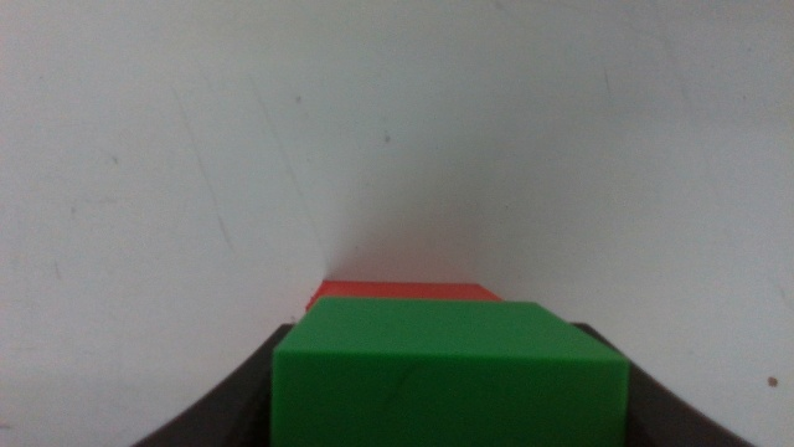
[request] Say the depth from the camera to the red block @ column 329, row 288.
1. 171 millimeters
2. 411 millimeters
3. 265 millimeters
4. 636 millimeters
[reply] 1. 171 millimeters
